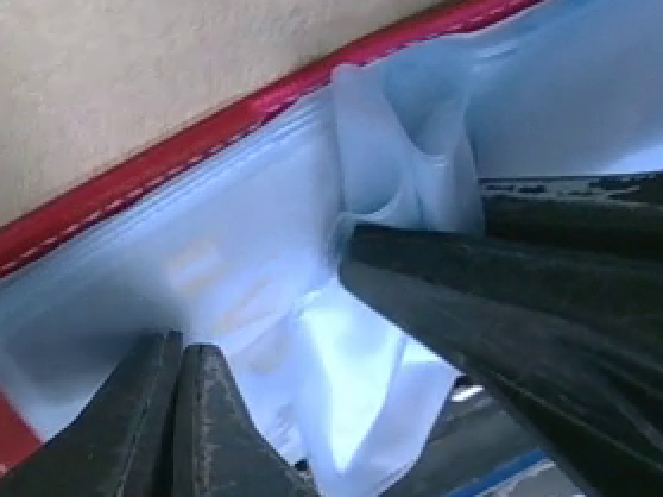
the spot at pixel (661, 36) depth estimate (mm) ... 159
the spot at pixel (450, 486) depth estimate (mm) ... 279
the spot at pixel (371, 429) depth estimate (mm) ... 191
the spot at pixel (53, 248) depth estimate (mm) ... 128
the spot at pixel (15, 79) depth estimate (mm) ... 107
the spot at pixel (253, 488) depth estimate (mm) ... 91
